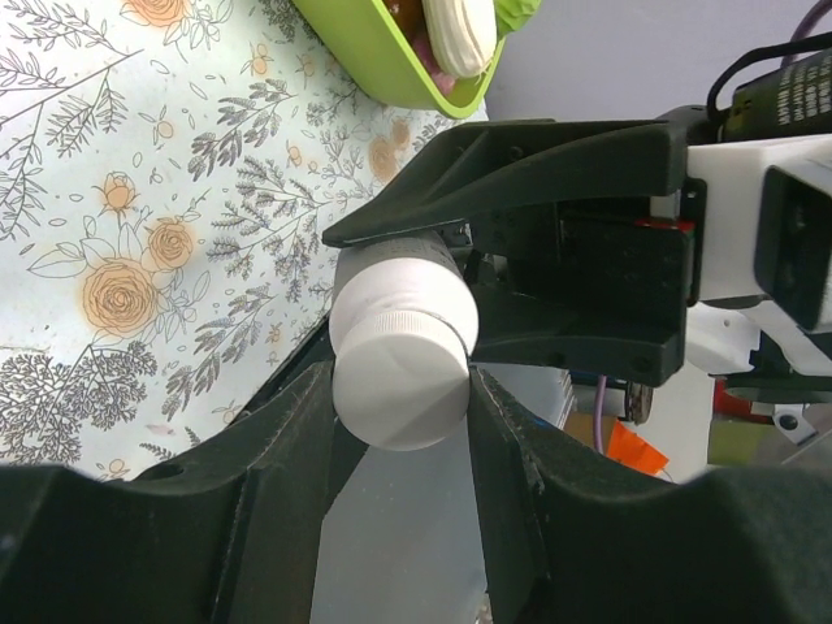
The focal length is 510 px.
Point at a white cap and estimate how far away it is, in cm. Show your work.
Location: (399, 377)
Edges: (401, 311), (401, 449)
Size in pixels = 449 - 311 = 138 px
Physical size ≈ 4.0 cm
Distance = focal length × physical size / size in pixels = 510 × 4.0 / 138 = 14.8 cm
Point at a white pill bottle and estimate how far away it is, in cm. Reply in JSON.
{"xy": [403, 317], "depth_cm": 13.8}
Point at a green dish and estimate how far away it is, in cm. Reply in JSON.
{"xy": [359, 31], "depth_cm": 34.0}
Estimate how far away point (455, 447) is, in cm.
60.4
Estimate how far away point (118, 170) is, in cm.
26.5
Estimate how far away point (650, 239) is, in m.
0.182
